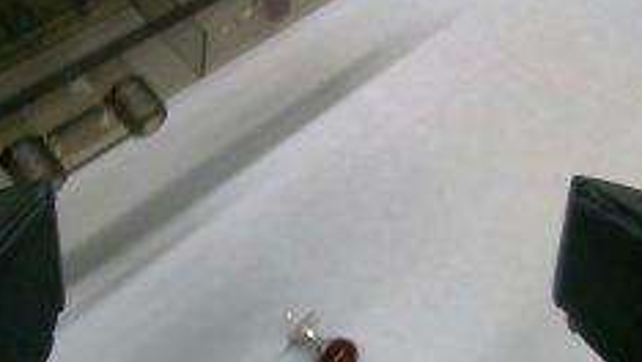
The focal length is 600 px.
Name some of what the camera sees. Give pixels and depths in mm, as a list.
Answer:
- small red-headed pin (327, 346): 150 mm

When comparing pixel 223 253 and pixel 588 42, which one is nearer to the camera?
pixel 223 253

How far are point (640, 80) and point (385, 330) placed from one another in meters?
0.135

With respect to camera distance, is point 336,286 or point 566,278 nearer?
point 566,278

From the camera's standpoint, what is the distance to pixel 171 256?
16.0 cm

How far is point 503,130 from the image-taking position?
0.661 feet

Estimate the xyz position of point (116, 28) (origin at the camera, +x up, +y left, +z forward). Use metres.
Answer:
(0.050, 0.068, 0.190)

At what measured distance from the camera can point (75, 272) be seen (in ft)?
0.501

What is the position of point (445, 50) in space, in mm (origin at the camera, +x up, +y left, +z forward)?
(46, -43, 214)

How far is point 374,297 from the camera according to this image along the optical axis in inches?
6.52

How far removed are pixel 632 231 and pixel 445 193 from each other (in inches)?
4.13

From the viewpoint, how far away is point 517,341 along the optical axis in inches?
6.59

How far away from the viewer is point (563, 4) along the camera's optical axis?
0.236 meters

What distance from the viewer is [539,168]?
0.197 m

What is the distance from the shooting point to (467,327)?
166 millimetres

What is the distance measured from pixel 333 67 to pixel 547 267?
9.0 centimetres

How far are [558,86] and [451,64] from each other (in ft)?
0.122

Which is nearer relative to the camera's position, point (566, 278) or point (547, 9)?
point (566, 278)
